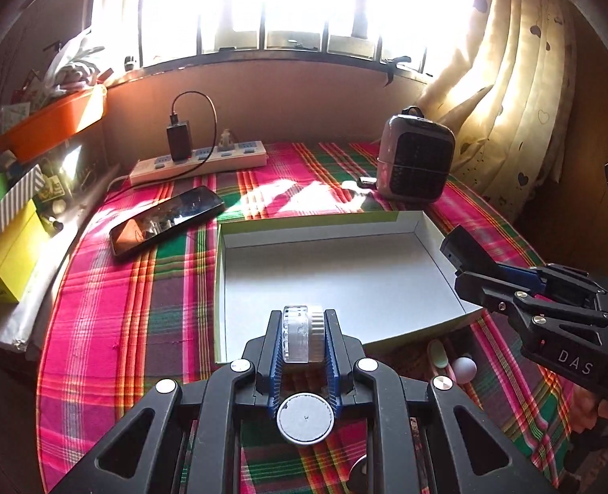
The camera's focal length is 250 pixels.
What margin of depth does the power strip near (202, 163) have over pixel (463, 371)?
By about 0.227 m.

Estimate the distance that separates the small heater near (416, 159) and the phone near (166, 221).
The distance is about 0.349 m.

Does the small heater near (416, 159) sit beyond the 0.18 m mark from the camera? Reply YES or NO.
YES

